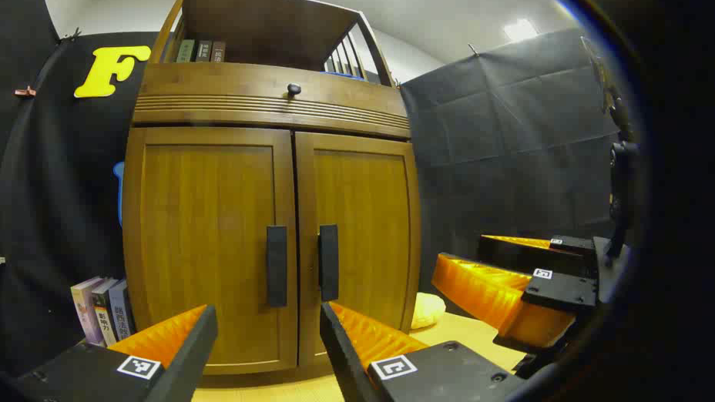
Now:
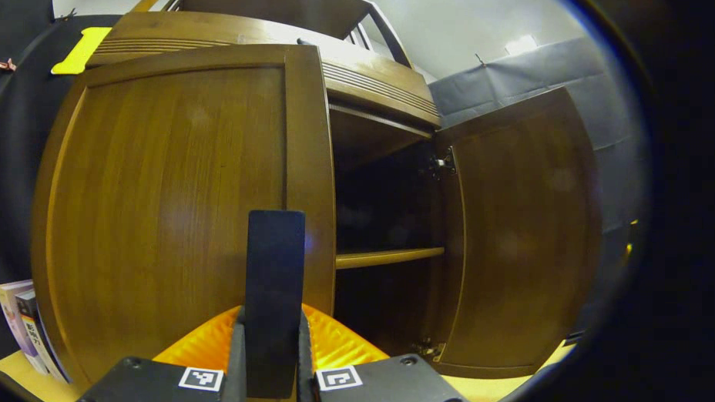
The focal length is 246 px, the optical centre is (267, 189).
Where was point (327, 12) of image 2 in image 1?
[318, 26]
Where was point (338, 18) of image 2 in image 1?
[329, 31]
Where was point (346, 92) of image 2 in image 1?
[330, 126]
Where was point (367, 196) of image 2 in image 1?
hidden
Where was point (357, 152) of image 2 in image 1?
hidden
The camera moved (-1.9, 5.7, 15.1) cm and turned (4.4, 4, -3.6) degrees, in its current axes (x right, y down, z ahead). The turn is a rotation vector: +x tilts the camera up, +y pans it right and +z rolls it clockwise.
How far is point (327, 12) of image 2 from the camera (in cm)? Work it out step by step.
In image 1: (318, 26)
Lens distortion: too large to triangulate
Depth ≈ 58.5 cm
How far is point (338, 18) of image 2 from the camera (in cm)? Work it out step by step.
In image 1: (329, 31)
Lens distortion: too large to triangulate
Depth ≈ 60.2 cm
